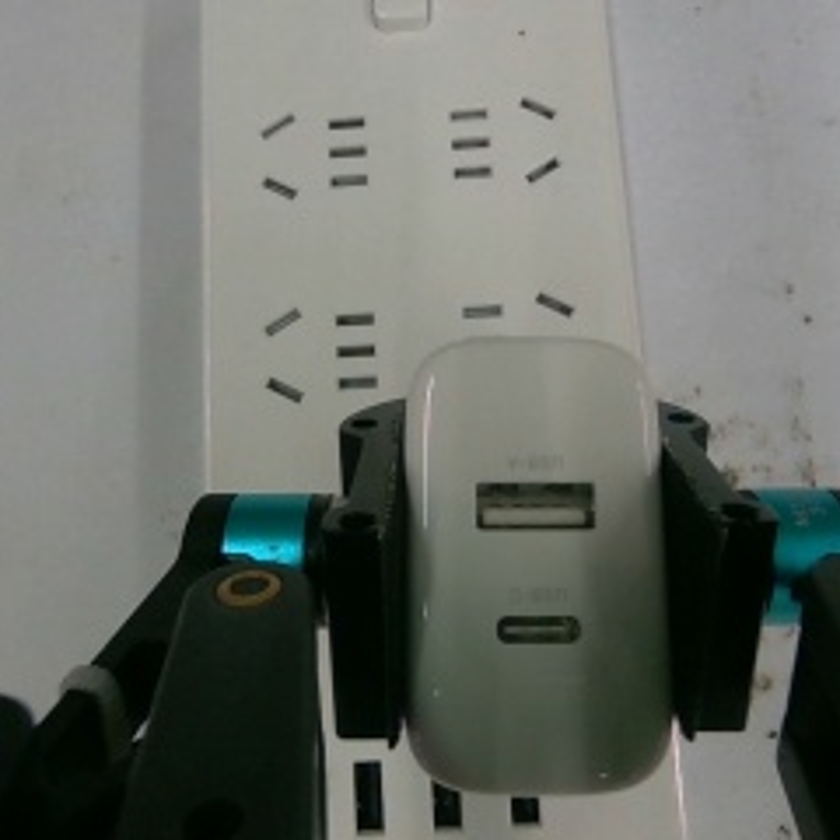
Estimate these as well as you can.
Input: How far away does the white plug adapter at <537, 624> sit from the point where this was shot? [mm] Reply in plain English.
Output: In camera coordinates, the white plug adapter at <537, 624> has a depth of 84 mm.
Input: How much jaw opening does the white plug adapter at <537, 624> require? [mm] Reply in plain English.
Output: The breadth of the white plug adapter at <537, 624> is about 28 mm.
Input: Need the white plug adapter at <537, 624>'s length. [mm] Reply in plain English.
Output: The true length of the white plug adapter at <537, 624>, not its pixel size, is 51 mm.
